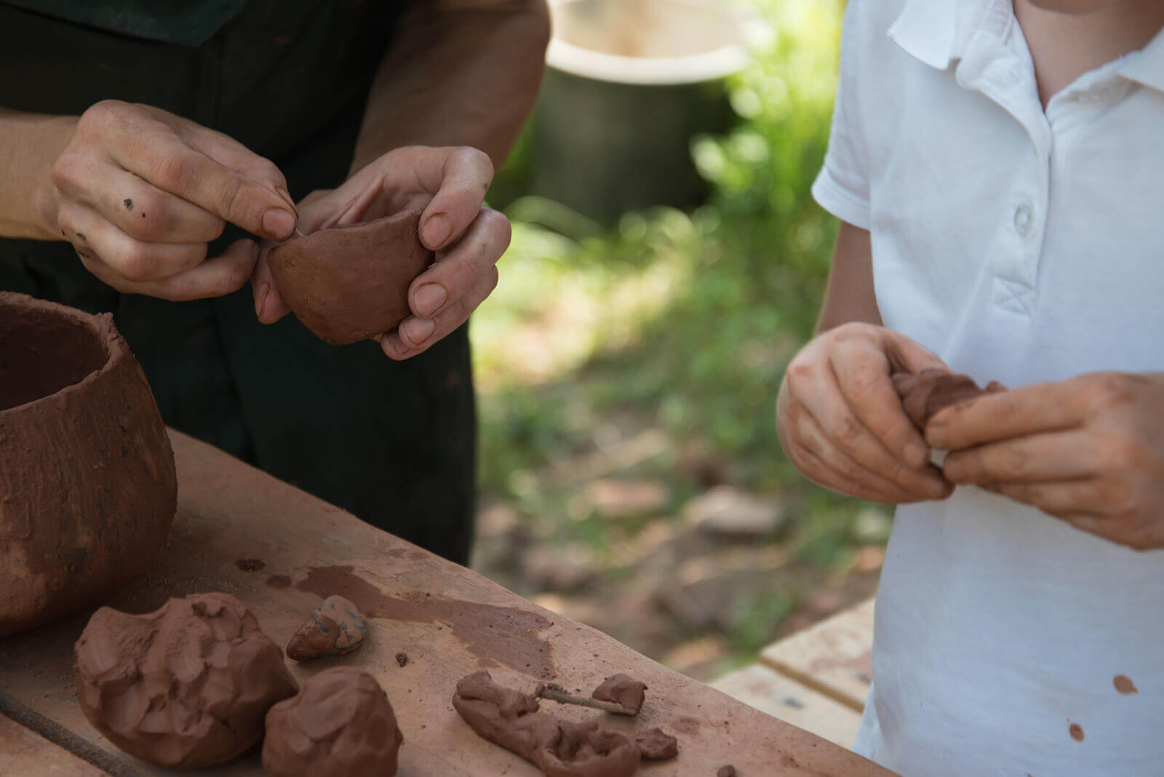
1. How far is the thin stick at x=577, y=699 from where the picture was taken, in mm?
969
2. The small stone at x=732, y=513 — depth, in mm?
2082
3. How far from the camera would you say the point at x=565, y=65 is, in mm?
2790
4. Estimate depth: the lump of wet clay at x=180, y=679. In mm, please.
906
